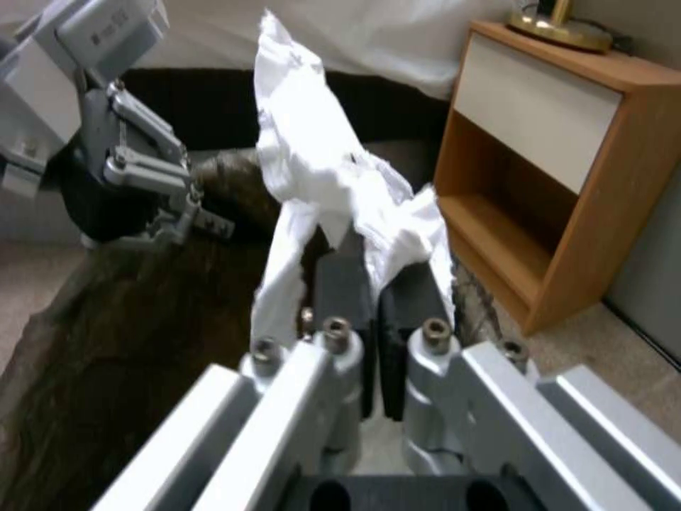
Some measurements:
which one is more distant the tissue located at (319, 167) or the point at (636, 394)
point at (636, 394)
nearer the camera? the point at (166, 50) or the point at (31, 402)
point at (31, 402)
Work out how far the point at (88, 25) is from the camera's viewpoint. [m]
0.160
